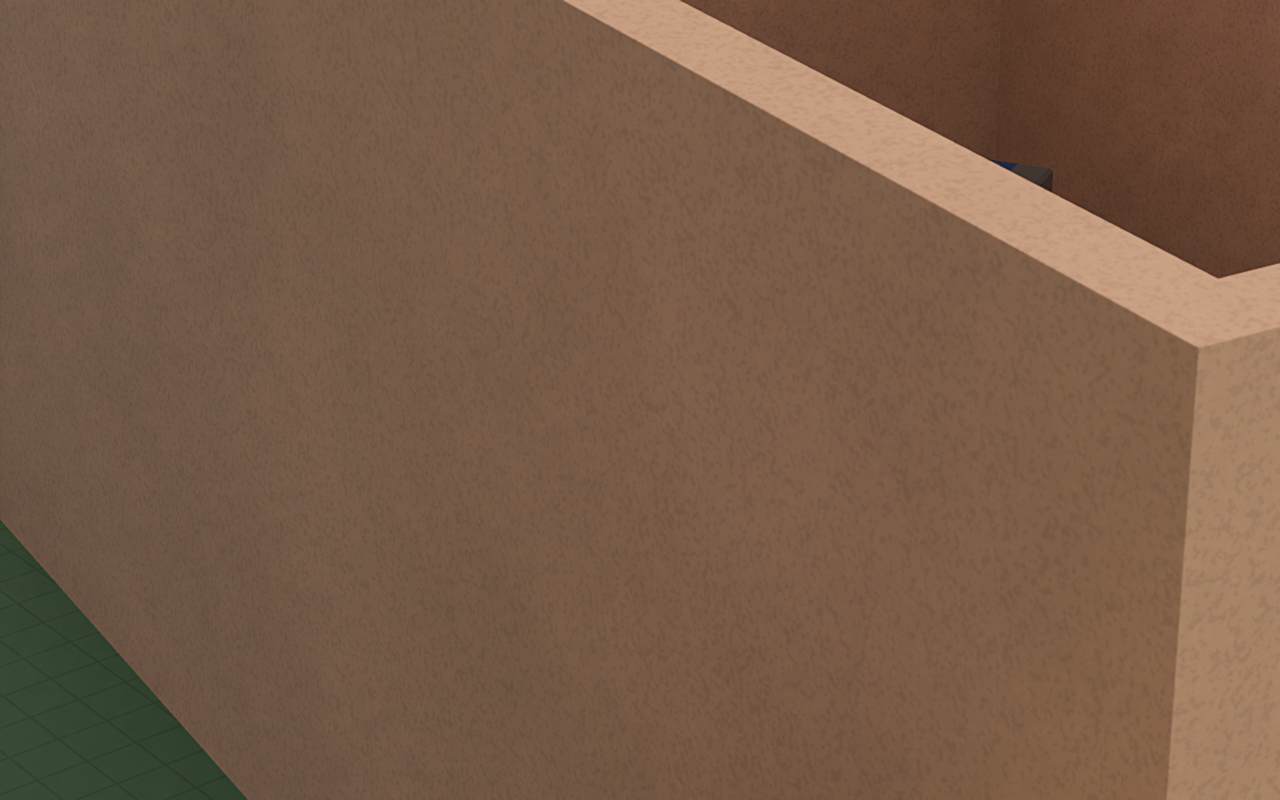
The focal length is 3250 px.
From the lens, point (1090, 729) is about 12 inches away.
From the lens, point (1214, 392) is about 11 inches away.
From the lens, point (389, 196) is about 17 inches away.
From the lens, point (1045, 527) is about 12 inches away.
From the lens, point (661, 775) is about 16 inches away.
From the lens, point (787, 314) is about 14 inches away.
